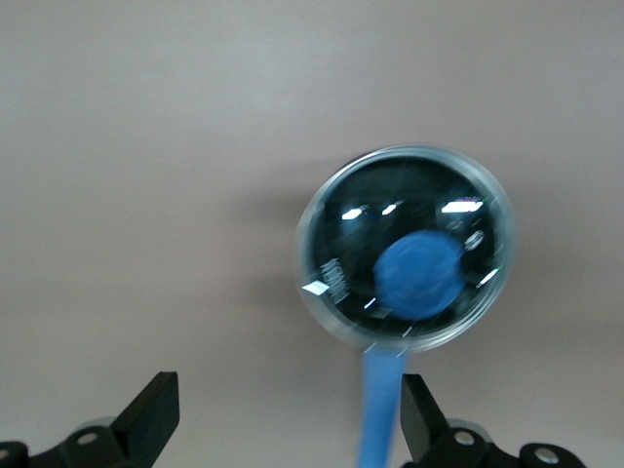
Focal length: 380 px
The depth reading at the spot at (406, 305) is 10.3 in.
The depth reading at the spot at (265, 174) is 14.6 in.
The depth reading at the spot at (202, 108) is 14.0 in.
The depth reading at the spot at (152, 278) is 15.8 in.
